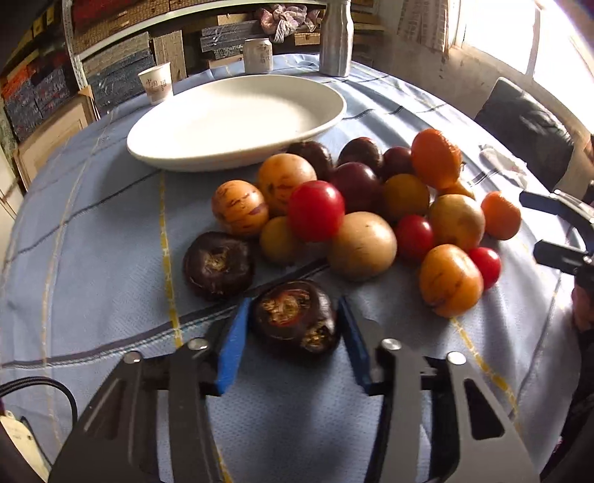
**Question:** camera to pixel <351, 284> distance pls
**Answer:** 13 cm.

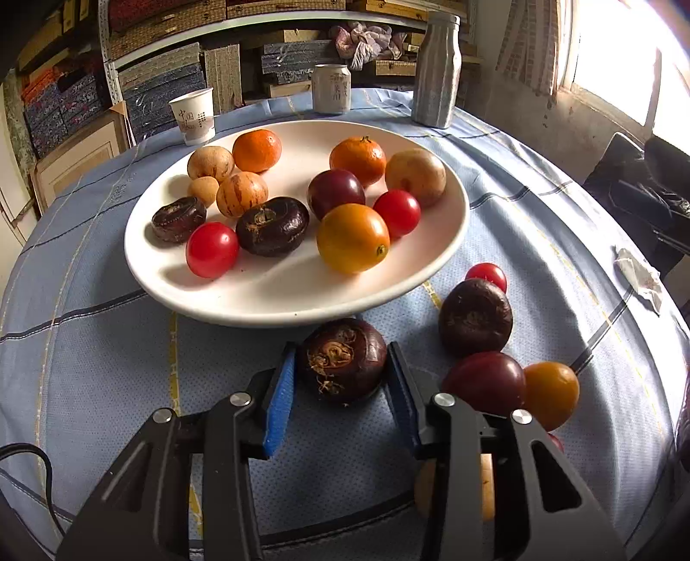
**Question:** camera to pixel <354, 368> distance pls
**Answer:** 10 cm.

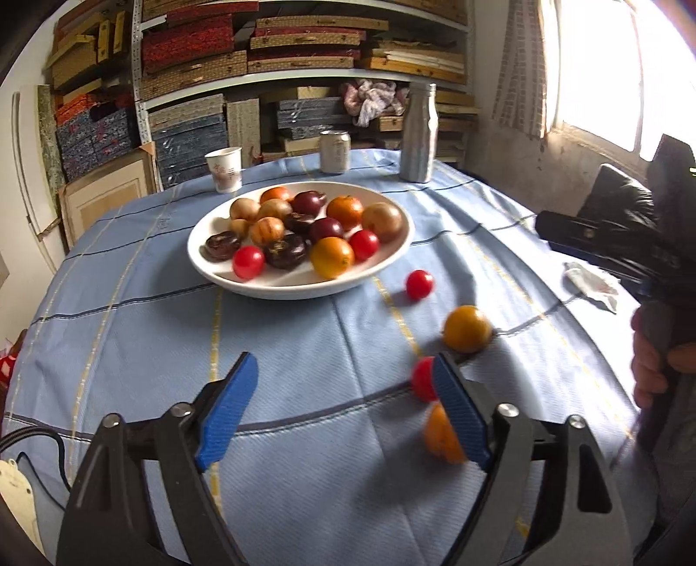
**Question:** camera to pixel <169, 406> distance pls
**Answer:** 15 cm.

